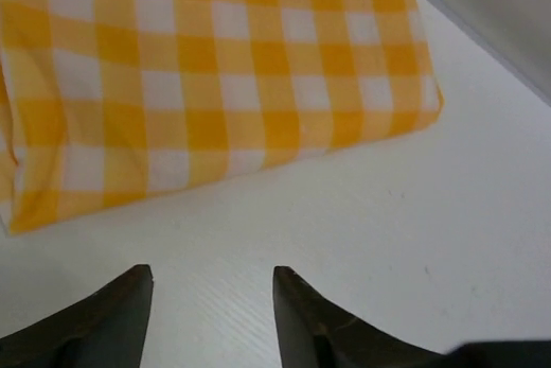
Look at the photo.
Straight-line range from the fingertips to the checked cloth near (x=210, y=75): 6.3 inches.
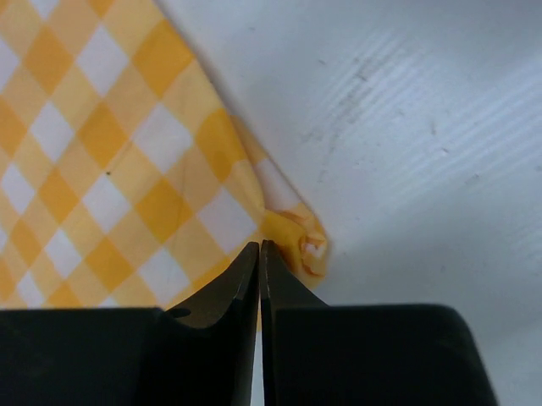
Straight-line range from the fingertips to the cloth near (x=102, y=169): 3.8 inches.
